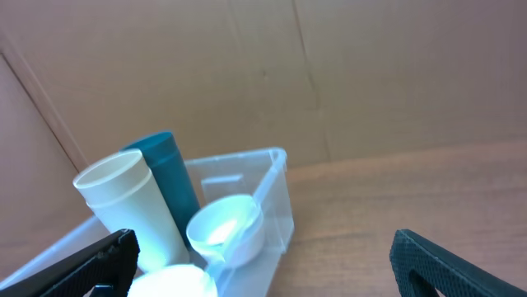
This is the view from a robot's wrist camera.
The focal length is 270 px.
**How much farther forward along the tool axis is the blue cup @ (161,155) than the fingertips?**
0.308 meters

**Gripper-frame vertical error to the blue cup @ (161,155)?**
Down 0.117 meters

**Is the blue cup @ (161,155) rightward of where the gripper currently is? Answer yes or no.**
No

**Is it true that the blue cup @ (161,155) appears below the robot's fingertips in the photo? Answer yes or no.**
No

